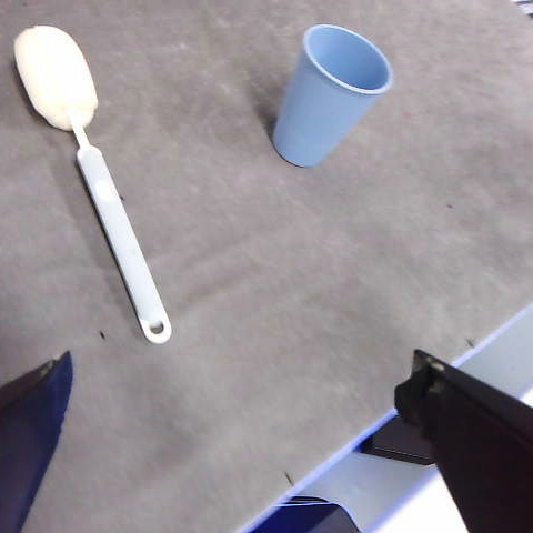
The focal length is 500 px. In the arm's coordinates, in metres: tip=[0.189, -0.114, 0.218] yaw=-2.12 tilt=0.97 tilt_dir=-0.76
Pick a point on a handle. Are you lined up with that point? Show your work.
Handle: at (148, 304)
Going straight down, the gripper lands at: (138, 501)
Offset right in the picture ≈ -0.010 m
Offset up in the picture ≈ 0.123 m
Picture right, in the arm's axes = (cos(yaw), sin(yaw)) = (cos(-2.12), sin(-2.12)) = (-0.522, -0.853)
Picture up, in the arm's axes = (-sin(yaw), cos(yaw)) = (0.853, -0.522)
Move = offset right · picture right + offset up · picture up = -0.010 · (-0.522, -0.853) + 0.123 · (0.853, -0.522) = (0.110, -0.056) m
New position = tip + move = (0.189, -0.114) + (0.110, -0.056) = (0.299, -0.170) m
Distance to move = √(0.110² + (-0.056)²) = 0.123 m
Lined up (within 0.02 m)? 0.123 ≥ 0.02, so no
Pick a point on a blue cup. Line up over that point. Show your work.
Blue cup: at (323, 113)
Going straight down, the gripper lands at: (138, 501)
Offset right in the picture ≈ 0.117 m
Offset up in the picture ≈ 0.300 m
Picture right, in the arm's axes = (cos(yaw), sin(yaw)) = (cos(-2.12), sin(-2.12)) = (-0.522, -0.853)
Picture up, in the arm's axes = (-sin(yaw), cos(yaw)) = (0.853, -0.522)
Move = offset right · picture right + offset up · picture up = 0.117 · (-0.522, -0.853) + 0.300 · (0.853, -0.522) = (0.195, -0.256) m
New position = tip + move = (0.189, -0.114) + (0.195, -0.256) = (0.384, -0.370) m
Distance to move = √(0.195² + (-0.256)²) = 0.322 m
Lined up to begin with (within 0.02 m)? 0.322 ≥ 0.02, so no
